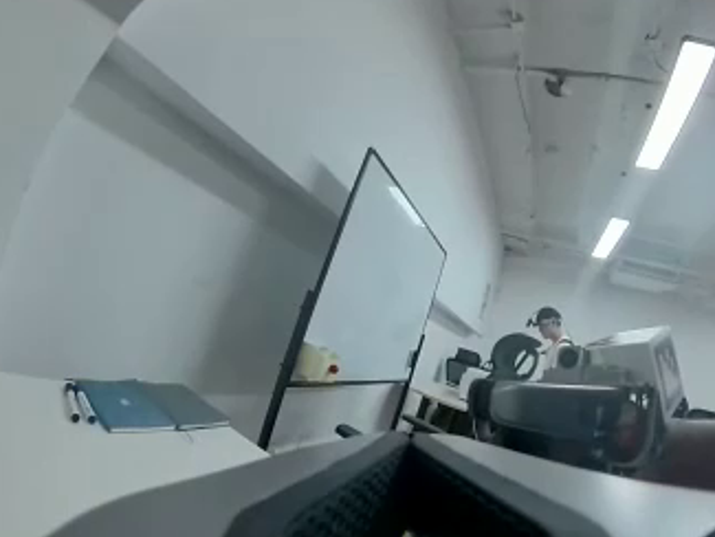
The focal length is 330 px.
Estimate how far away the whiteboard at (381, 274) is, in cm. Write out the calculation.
Real size: about 85.2 cm
Endpoints: (348, 379), (406, 197)
Apparent size = sqrt((406 - 348)^2 + (379 - 197)^2) = 191 px
Distance = focal length * real size / apparent size = 330 * 85.2 / 191 = 147.2 cm
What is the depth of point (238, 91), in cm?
78.5
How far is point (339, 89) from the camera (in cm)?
114.0
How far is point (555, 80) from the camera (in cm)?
180.0
